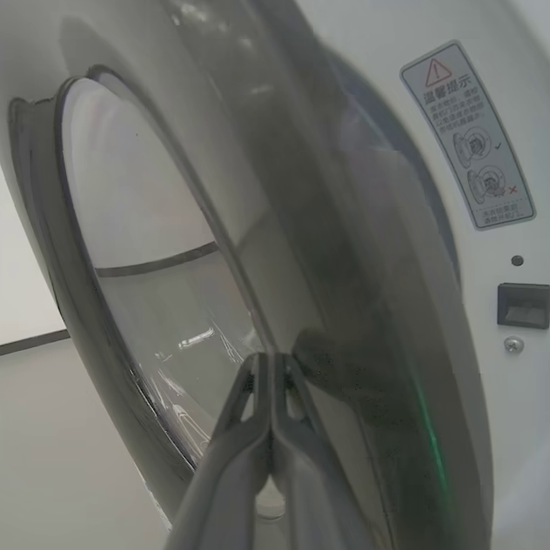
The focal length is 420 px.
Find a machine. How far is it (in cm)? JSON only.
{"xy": [445, 186], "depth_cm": 19.3}
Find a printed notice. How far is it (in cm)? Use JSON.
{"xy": [441, 80], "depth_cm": 17.4}
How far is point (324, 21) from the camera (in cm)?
19.2
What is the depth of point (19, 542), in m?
0.730
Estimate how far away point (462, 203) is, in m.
0.190
